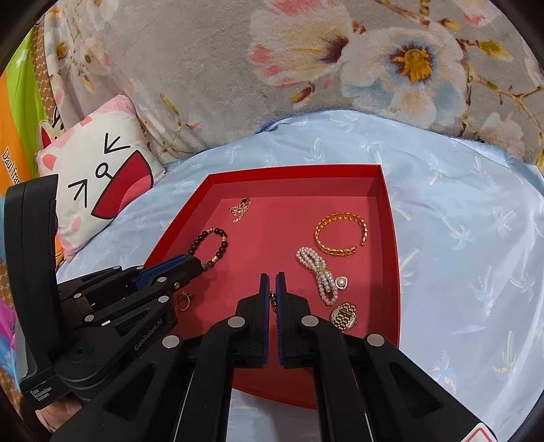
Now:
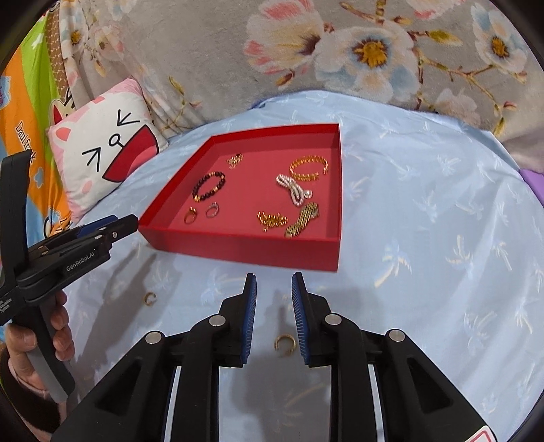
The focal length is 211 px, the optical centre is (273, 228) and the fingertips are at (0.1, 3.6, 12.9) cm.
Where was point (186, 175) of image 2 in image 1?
[183, 228]
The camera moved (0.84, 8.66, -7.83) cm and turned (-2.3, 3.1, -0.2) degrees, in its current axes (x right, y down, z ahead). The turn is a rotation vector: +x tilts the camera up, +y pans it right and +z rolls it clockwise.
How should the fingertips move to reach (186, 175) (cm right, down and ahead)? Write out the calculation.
Same point in image 1: (183, 228)
Lens distortion: too large to triangulate
Depth by eye ≈ 31.8 cm
Right of the camera ≈ -14.2 cm
Down from the camera ≈ -8.7 cm
Offset = (right, down, depth) - fingertips = (-14.2, -8.7, 31.8) - (0.1, 3.6, 12.9) = (-14.3, -12.3, 18.9) cm
If I closed now, would that point be between the fingertips? no
